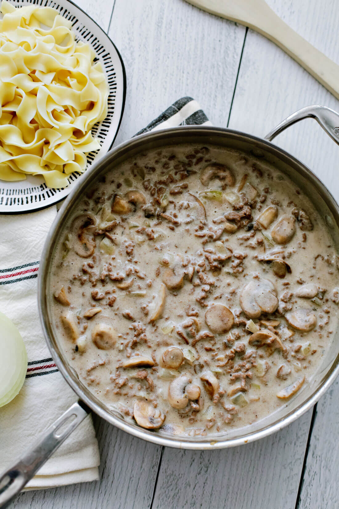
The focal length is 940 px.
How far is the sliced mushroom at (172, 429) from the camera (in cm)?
91.8
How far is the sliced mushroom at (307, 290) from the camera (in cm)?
93.8
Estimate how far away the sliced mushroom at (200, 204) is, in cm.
94.3
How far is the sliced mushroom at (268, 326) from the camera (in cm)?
93.0
